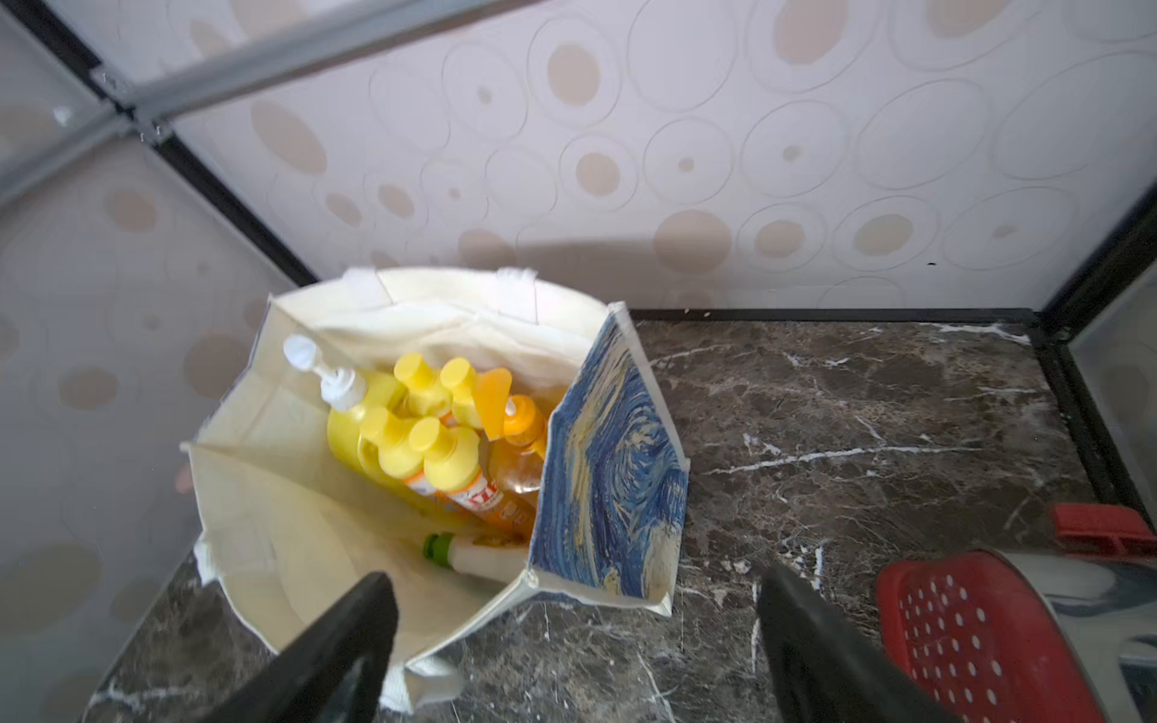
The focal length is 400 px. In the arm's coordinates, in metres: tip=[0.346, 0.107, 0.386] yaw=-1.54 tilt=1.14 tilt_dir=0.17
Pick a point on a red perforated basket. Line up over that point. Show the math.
Red perforated basket: pixel (976, 632)
Where the gripper would land: (695, 668)
Gap right in the image ≈ 0.173 m
Gap up in the image ≈ 0.010 m
Image right, in the arm's axes = (cos(yaw), sin(yaw)) = (cos(-1.54), sin(-1.54)) = (0.031, -1.000)
Image up, in the arm's axes = (-sin(yaw), cos(yaw)) = (1.000, 0.031)
Move = gap right × image right + gap up × image up = 0.173 × (0.031, -1.000) + 0.010 × (1.000, 0.031) = (0.015, -0.173) m
Goal = tip + move = (0.346, 0.107) + (0.015, -0.173) = (0.361, -0.066) m
Distance to move = √(0.015² + (-0.173)²) = 0.174 m
Lined up already (within 0.02 m)? 0.174 ≥ 0.02, so no
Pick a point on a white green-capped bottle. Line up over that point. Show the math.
White green-capped bottle: pixel (476, 553)
Where the gripper would land: (695, 668)
Gap right in the image ≈ -0.191 m
Gap up in the image ≈ 0.084 m
Image right, in the arm's axes = (cos(yaw), sin(yaw)) = (cos(-1.54), sin(-1.54)) = (0.031, -1.000)
Image up, in the arm's axes = (-sin(yaw), cos(yaw)) = (1.000, 0.031)
Move = gap right × image right + gap up × image up = -0.191 × (0.031, -1.000) + 0.084 × (1.000, 0.031) = (0.078, 0.194) m
Goal = tip + move = (0.346, 0.107) + (0.078, 0.194) = (0.424, 0.301) m
Distance to move = √(0.078² + 0.194²) = 0.209 m
Lined up already (within 0.02 m)? 0.209 ≥ 0.02, so no
